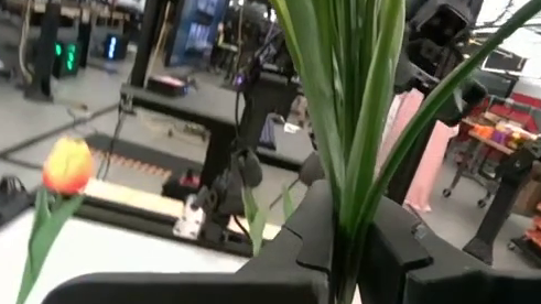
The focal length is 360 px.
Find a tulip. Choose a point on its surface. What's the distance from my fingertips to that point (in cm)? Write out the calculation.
Where the fingertips would meet: at (339, 203), depth ≈ 11.0 cm
Tulip: at (68, 161), depth ≈ 30.0 cm
Forward = object depth − fingertip depth = 30.0 − 11.0 = 19.0 cm
Right of the fingertips ≈ -21.1 cm
Down from the fingertips ≈ -0.2 cm
Straight-line distance = √(forward² + right² + down²) = √(19.0² + (-21.1)² + (-0.2)²) = 28.4 cm
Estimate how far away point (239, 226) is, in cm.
83.4
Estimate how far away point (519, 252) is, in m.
3.66
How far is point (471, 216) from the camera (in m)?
4.48
